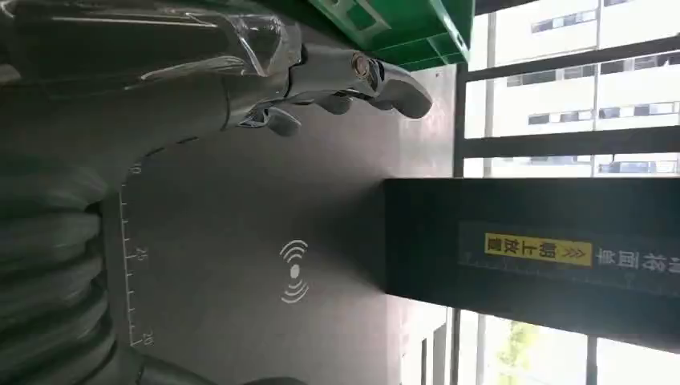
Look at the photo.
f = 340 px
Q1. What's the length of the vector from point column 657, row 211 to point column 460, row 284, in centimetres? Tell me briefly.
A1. It's about 16.5 centimetres.

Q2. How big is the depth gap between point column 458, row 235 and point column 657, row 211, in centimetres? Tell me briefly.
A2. 10.0 centimetres farther.

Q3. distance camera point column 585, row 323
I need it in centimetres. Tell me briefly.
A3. 27.1 centimetres.

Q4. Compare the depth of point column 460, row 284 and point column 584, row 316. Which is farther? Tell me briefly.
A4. point column 460, row 284

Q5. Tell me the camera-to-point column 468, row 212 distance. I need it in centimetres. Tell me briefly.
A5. It's 33.3 centimetres away.

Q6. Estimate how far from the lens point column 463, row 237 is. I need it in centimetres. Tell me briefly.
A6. I'd say 33.7 centimetres.

